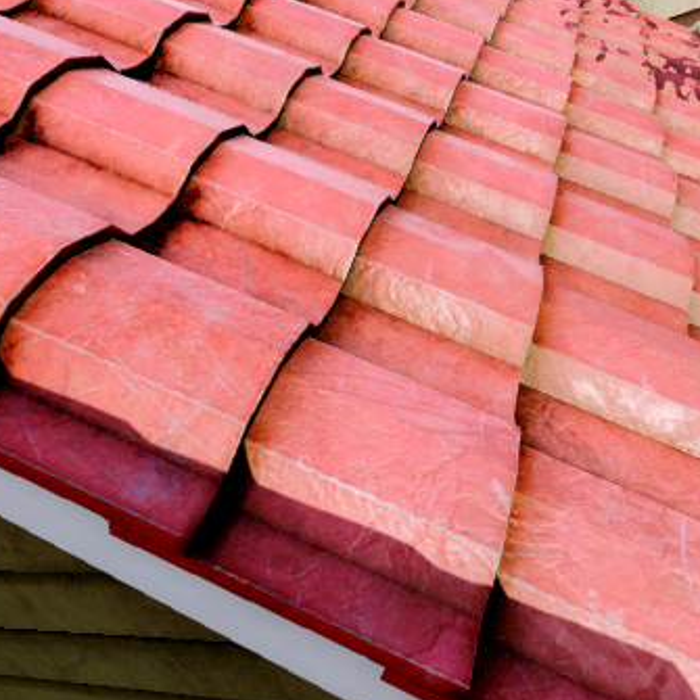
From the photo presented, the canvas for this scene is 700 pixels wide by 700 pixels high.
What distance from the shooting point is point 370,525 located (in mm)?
1052

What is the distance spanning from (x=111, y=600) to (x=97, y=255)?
108cm

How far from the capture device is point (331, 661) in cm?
107

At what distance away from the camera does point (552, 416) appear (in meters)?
1.42

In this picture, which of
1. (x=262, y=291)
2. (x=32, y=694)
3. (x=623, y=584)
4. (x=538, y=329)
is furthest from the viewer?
(x=32, y=694)

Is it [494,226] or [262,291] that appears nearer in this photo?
[262,291]

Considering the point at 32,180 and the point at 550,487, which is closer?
the point at 550,487

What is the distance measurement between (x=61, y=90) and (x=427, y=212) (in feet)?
3.18

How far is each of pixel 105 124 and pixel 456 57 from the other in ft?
5.57

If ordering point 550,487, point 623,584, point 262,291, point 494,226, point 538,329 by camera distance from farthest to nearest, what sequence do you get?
point 494,226 > point 538,329 > point 262,291 > point 550,487 > point 623,584

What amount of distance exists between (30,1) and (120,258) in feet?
4.02

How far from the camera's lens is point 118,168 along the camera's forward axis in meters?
1.46

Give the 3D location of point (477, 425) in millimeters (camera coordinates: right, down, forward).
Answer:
(221, 119, 1190)

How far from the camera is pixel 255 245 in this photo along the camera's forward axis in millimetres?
1452

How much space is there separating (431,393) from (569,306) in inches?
20.7

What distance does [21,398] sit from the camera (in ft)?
3.48

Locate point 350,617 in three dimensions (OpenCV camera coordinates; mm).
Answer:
(2, 352, 1004)

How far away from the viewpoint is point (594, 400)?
1.45 metres

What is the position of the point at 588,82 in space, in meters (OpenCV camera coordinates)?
(1.16, -1.31, 3.04)

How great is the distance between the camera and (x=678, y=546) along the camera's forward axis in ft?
3.78

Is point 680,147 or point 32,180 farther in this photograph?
point 680,147

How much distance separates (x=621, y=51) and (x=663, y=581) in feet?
10.7

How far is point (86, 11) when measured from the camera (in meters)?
1.87
